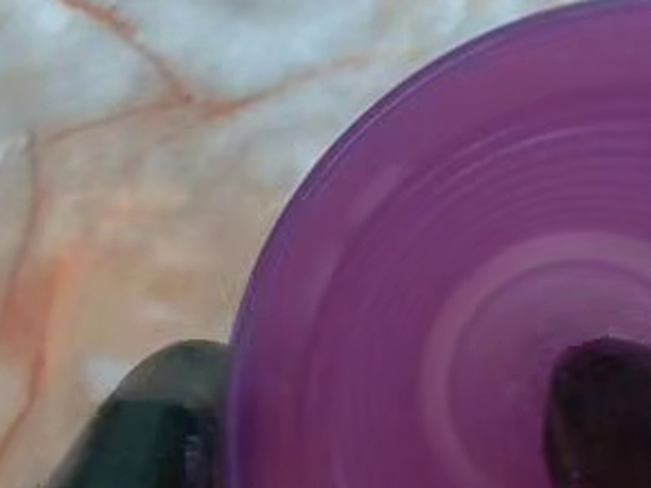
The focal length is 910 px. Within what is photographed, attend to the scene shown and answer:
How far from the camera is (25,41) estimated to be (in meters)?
0.251

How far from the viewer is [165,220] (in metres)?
0.210

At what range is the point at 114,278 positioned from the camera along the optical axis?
0.208m

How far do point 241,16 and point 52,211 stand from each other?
0.219 ft

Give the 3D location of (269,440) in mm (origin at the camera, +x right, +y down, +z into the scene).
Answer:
(-6, 22, 100)

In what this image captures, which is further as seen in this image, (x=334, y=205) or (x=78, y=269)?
(x=78, y=269)

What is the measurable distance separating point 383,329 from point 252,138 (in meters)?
0.104

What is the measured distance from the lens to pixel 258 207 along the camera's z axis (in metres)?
0.203

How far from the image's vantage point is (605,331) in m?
0.123

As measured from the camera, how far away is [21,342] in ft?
0.687

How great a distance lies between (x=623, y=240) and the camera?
122mm

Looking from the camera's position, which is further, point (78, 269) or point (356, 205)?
point (78, 269)

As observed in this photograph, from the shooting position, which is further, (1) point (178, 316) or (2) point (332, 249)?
(1) point (178, 316)

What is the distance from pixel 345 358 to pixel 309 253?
1.4 cm

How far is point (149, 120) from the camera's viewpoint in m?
0.224

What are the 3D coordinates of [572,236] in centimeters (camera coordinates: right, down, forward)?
(3.4, -0.1, 12.3)

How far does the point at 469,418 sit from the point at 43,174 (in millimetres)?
147

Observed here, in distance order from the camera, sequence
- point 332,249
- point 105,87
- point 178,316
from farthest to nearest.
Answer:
1. point 105,87
2. point 178,316
3. point 332,249

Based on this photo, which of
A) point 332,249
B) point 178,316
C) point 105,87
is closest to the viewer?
point 332,249

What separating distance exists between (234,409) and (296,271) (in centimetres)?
1.9

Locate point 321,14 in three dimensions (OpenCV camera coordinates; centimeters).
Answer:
(-0.1, -5.4, 22.0)

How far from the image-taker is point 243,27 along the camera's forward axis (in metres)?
0.226

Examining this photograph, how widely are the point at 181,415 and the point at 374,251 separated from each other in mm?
42
